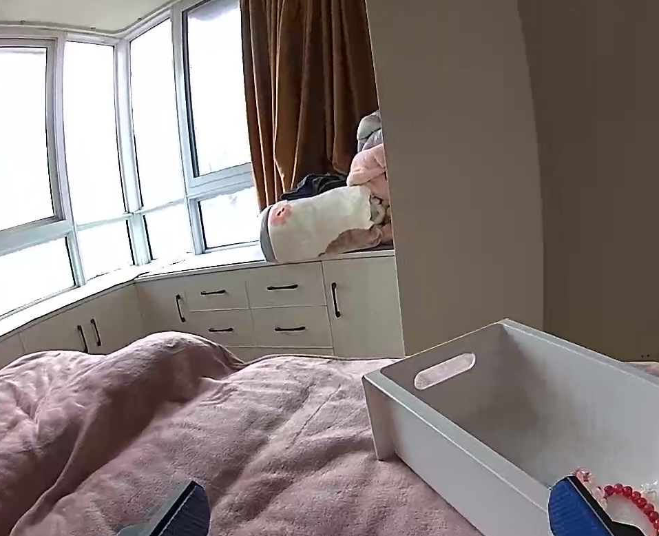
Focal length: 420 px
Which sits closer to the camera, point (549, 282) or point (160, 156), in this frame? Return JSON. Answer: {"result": "point (549, 282)"}
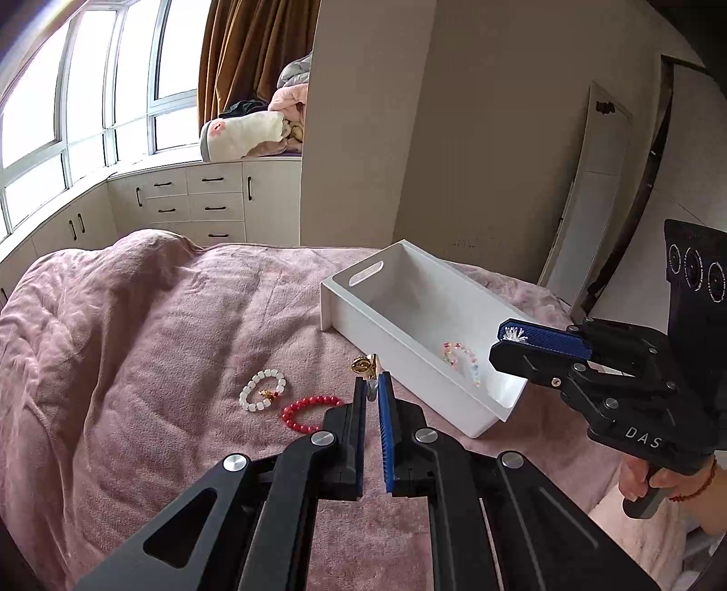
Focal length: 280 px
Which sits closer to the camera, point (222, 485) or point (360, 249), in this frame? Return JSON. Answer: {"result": "point (222, 485)"}
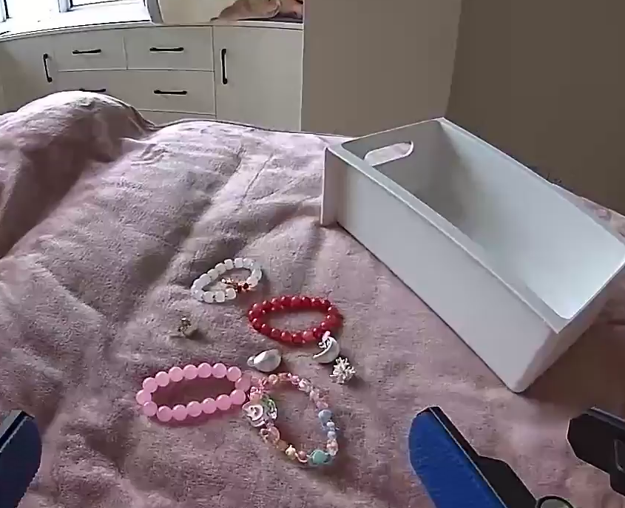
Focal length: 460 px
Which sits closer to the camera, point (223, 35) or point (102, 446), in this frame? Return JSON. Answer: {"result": "point (102, 446)"}
